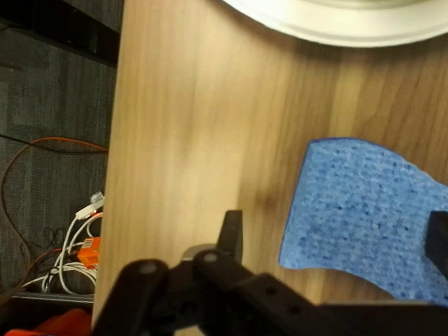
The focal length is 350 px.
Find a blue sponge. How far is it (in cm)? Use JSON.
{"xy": [367, 198], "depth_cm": 17.4}
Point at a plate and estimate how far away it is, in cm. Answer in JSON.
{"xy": [346, 23], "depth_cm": 15.9}
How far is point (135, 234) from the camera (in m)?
0.199
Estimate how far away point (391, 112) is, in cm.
18.3
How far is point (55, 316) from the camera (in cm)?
124.3
